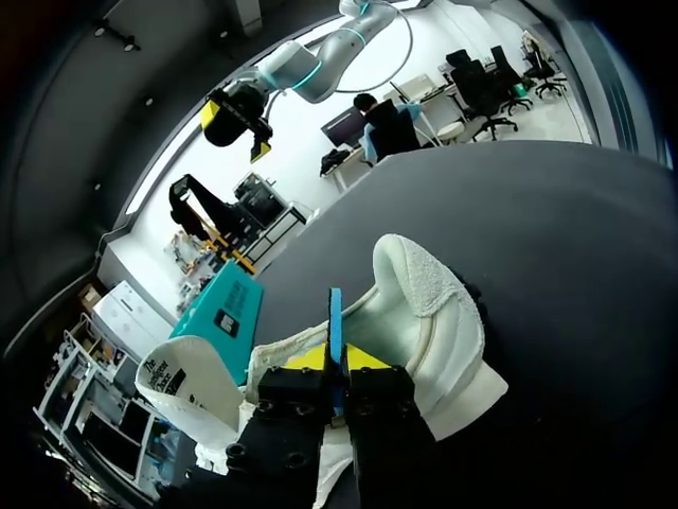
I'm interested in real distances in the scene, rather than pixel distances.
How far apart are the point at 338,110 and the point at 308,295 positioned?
10.104ft

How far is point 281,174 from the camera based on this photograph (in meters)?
2.782

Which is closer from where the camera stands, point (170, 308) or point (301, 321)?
point (301, 321)

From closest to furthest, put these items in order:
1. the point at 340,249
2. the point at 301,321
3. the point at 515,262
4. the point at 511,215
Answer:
1. the point at 515,262
2. the point at 511,215
3. the point at 301,321
4. the point at 340,249

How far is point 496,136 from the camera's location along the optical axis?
1.864m

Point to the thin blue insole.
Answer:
[335, 322]

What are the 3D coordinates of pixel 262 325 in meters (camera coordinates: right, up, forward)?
(-0.162, -0.142, 0.456)

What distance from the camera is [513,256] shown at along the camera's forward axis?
0.162 m

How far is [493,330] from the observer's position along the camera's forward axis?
13.5cm

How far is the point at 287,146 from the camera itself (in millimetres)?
2679

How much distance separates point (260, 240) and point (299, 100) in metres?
2.008

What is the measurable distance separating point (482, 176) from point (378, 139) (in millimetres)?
1636

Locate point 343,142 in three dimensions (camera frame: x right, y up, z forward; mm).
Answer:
(98, 1541, 2658)

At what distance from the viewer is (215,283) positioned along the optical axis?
46.5cm

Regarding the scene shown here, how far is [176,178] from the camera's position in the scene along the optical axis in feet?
8.258

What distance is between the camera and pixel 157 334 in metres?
2.165

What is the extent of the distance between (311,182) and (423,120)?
1778 millimetres

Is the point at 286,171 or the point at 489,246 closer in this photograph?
the point at 489,246
